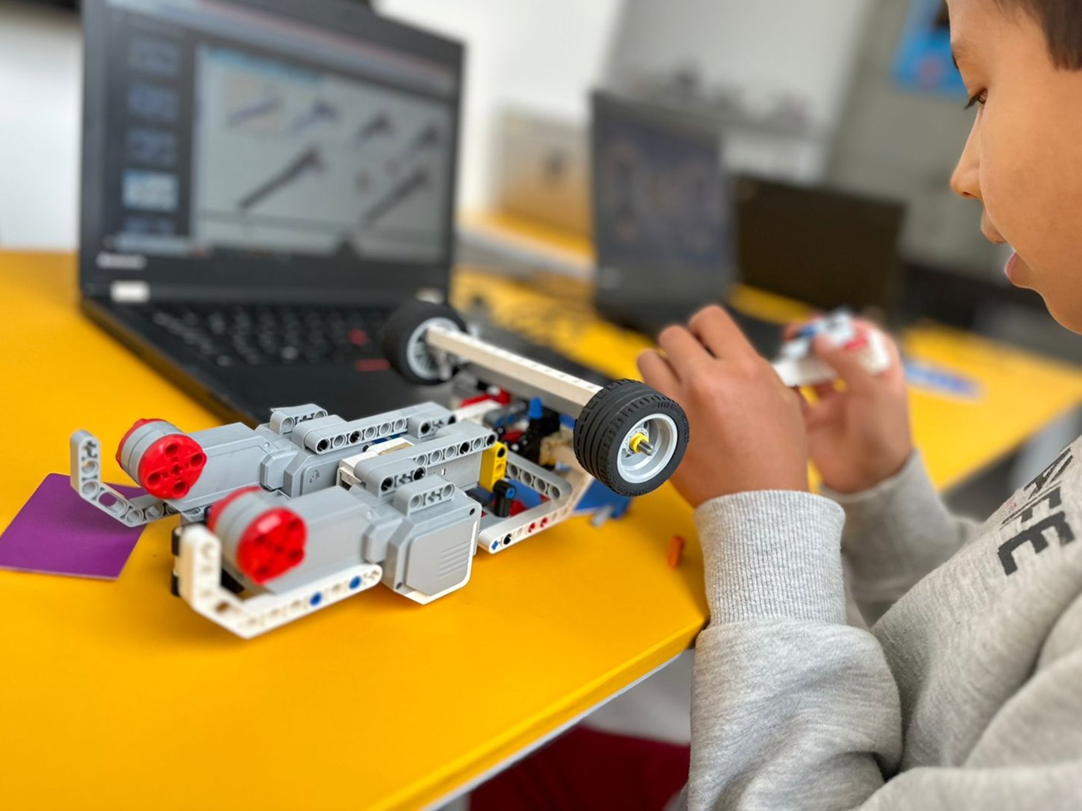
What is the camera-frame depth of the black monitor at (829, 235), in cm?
136.4
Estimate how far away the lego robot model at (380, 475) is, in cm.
38.5
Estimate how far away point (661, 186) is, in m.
1.162
